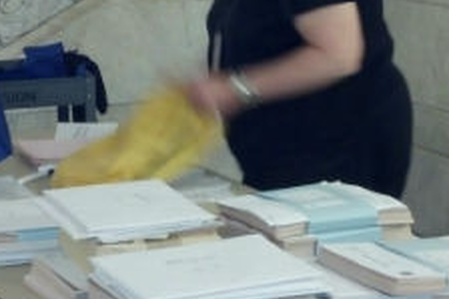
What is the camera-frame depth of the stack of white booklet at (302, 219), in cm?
244.7
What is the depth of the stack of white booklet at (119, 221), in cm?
240.4
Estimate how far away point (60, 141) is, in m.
3.50
